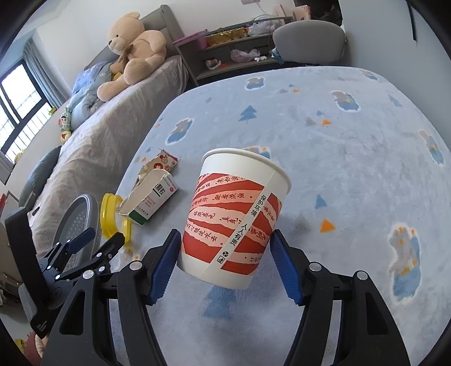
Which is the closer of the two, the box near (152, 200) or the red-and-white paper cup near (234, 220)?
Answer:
red-and-white paper cup
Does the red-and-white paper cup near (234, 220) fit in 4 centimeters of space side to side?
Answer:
no
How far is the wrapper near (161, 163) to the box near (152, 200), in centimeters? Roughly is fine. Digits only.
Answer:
7
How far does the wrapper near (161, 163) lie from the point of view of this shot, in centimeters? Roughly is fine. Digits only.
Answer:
26
